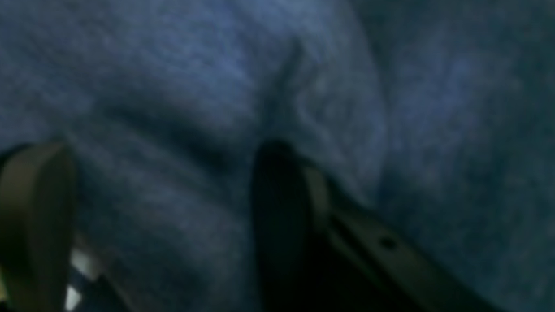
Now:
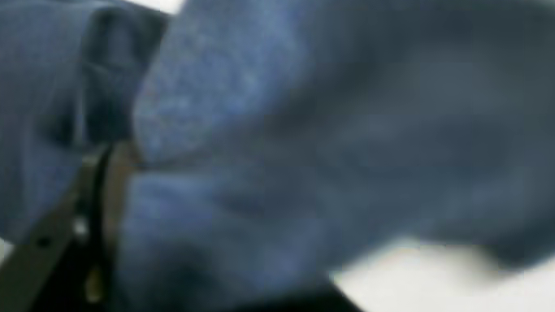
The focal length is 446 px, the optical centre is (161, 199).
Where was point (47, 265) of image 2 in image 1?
on the gripper
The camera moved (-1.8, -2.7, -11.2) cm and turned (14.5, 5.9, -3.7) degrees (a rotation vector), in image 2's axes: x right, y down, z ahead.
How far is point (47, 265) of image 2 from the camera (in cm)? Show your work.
In image 1: it moves with the camera, so can't triangulate
Depth ≈ 7.8 cm
